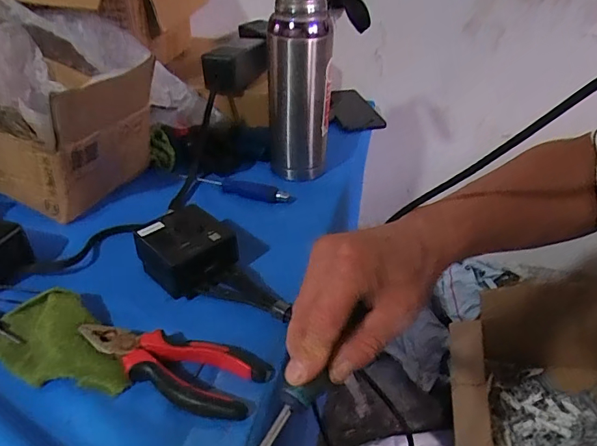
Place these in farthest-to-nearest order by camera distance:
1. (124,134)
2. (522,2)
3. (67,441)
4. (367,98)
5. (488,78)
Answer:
(367,98) > (488,78) > (522,2) > (124,134) > (67,441)

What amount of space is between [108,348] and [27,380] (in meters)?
0.064

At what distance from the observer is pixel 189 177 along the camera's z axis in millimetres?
600

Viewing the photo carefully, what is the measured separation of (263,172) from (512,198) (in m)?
0.360

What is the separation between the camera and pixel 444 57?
2.652 feet

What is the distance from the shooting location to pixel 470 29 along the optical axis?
2.545ft

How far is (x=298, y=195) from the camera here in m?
0.597

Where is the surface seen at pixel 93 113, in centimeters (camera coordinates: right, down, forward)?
(-21.5, -11.5, 48.0)

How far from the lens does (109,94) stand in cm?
47.7

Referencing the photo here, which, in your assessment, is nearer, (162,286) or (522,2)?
(162,286)

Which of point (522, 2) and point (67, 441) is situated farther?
point (522, 2)

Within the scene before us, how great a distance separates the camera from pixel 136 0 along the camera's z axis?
0.632m

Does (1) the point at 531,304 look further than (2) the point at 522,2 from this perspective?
Yes

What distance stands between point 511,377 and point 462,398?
0.699ft

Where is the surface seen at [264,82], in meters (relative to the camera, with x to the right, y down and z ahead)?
(-0.050, -0.205, 0.665)

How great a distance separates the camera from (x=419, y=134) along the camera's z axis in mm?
869

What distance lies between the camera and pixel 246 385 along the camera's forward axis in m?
0.360

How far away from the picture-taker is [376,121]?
907mm

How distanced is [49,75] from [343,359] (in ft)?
1.862

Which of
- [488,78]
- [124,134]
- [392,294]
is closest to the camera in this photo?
[392,294]

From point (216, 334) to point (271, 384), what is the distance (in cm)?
6.9

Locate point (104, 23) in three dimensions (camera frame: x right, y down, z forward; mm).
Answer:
(-246, -254, 584)
